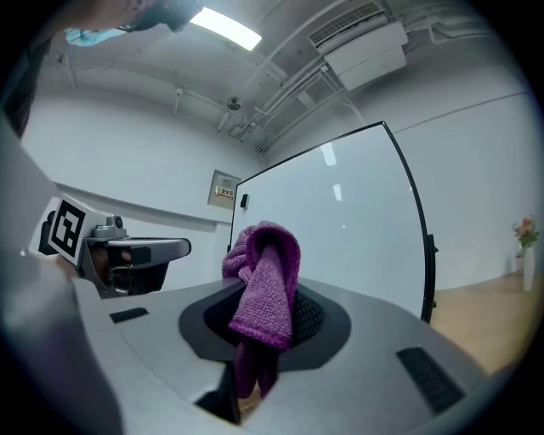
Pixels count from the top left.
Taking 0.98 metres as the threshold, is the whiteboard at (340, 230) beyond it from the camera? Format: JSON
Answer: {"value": false}
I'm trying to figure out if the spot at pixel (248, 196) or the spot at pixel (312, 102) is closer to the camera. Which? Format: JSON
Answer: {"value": "spot at pixel (248, 196)"}
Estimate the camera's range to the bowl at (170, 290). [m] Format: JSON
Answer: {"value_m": null}
